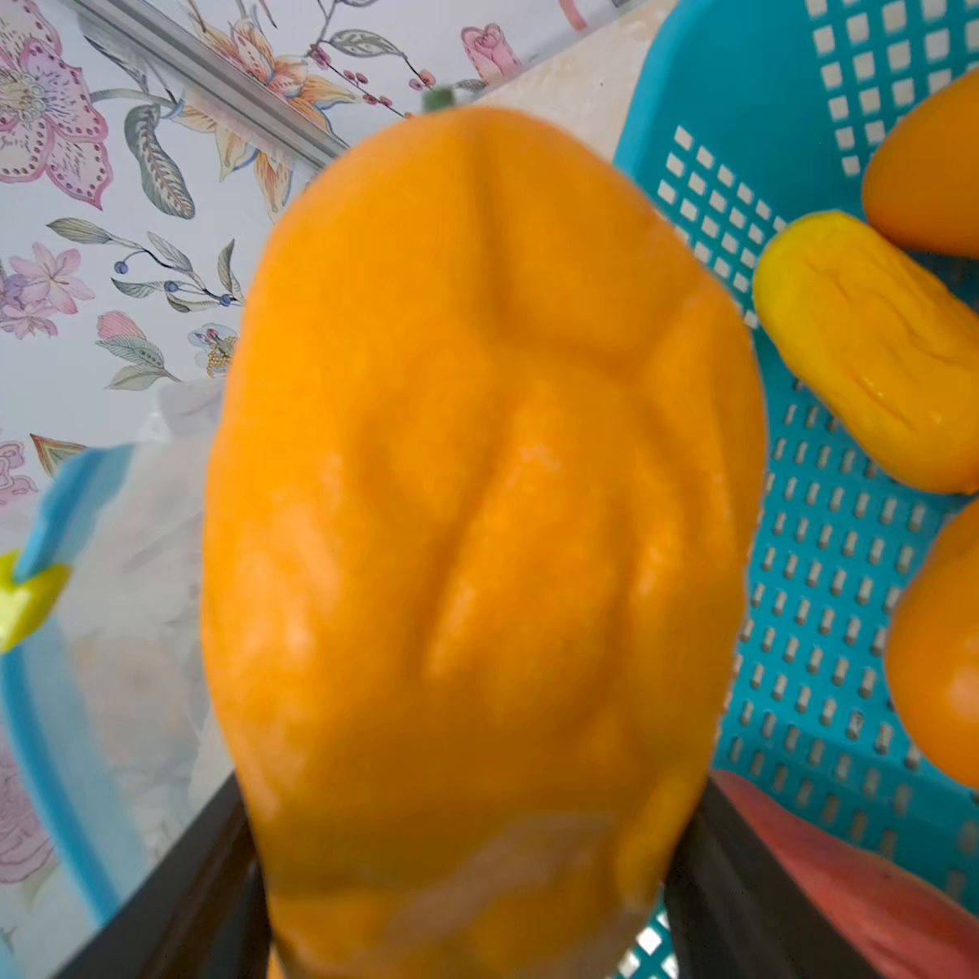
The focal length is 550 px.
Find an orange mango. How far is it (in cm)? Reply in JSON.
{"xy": [482, 507], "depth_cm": 5.9}
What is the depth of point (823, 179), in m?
0.229
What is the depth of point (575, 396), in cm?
6.1
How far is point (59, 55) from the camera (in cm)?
52.3
